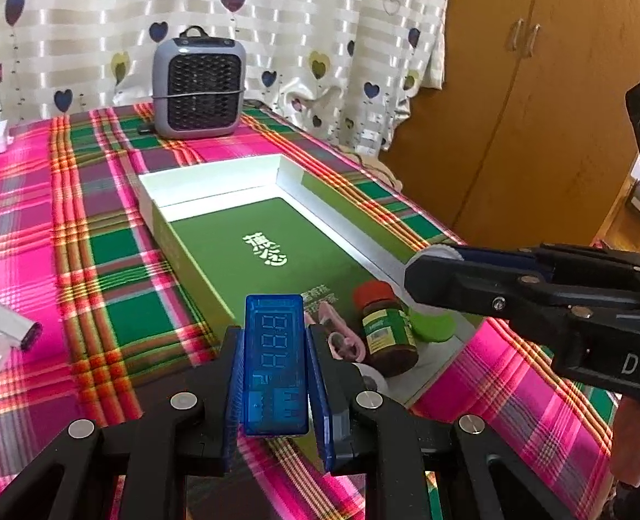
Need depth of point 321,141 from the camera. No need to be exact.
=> 0.48 metres.
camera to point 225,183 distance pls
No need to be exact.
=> 0.29 metres.
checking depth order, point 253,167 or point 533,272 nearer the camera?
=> Point 533,272.
